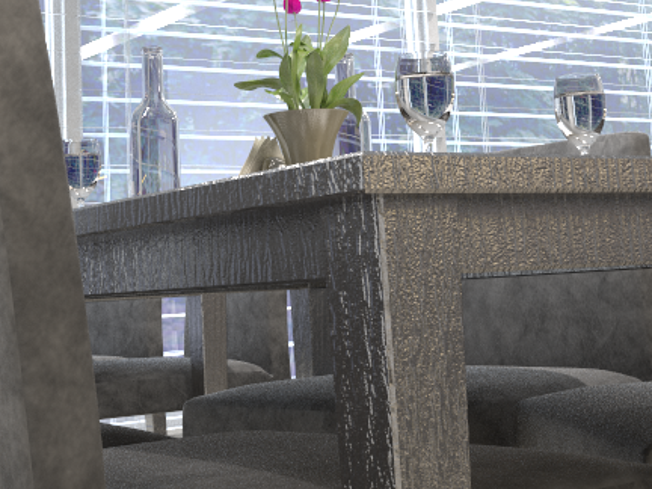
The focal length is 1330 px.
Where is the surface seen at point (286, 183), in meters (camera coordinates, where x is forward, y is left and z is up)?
(0.68, 0.02, 0.03)

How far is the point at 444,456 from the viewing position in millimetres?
678

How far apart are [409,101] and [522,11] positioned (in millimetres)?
5338

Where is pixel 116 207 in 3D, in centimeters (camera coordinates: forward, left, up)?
(85, 13, 2)

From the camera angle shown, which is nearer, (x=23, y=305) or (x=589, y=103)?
(x=23, y=305)

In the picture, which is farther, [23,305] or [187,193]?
[187,193]

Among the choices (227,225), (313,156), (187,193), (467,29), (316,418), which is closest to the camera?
(187,193)

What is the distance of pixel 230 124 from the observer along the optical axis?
537cm

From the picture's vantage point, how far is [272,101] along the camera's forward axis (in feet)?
18.0

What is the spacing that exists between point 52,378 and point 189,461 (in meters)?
0.28

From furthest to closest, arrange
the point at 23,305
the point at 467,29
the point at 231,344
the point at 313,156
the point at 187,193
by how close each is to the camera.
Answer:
1. the point at 467,29
2. the point at 231,344
3. the point at 313,156
4. the point at 187,193
5. the point at 23,305

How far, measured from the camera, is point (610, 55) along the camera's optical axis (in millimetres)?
6653

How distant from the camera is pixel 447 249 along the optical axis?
2.25ft

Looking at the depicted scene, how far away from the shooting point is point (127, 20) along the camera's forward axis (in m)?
5.14

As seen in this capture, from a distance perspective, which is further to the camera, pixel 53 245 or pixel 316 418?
pixel 316 418

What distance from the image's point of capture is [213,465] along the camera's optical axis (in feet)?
2.93

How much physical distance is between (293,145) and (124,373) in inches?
44.8

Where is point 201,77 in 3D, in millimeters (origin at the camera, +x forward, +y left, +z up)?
(5314, 500, 665)

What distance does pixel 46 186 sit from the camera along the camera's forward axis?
67 cm

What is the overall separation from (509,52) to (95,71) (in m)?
2.14

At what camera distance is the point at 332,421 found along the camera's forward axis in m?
1.55

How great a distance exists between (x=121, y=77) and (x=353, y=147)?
12.4 feet

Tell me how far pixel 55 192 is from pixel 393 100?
5233 millimetres
